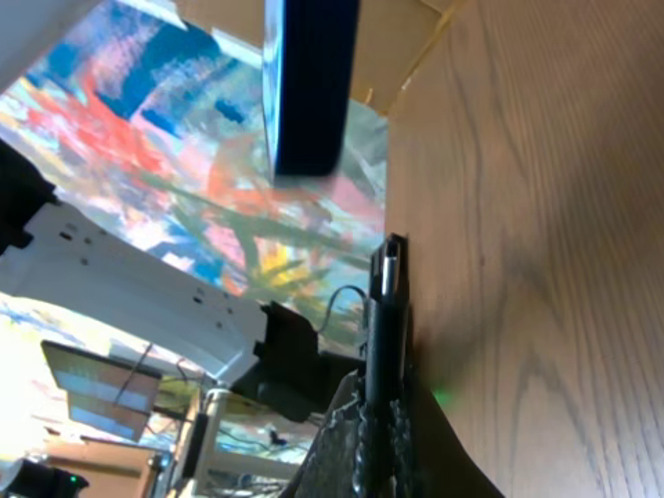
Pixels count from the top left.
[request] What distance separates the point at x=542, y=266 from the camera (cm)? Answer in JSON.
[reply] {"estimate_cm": 32.7}
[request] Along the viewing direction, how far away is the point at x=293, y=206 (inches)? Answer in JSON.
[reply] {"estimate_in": 44.3}
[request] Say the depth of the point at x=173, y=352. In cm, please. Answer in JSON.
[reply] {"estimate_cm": 38.4}
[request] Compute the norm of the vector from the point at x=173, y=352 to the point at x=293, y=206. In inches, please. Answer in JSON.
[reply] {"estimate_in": 30.1}
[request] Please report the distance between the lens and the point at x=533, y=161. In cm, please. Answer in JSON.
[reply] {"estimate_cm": 37.9}
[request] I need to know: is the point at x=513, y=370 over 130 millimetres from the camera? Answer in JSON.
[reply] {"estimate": true}
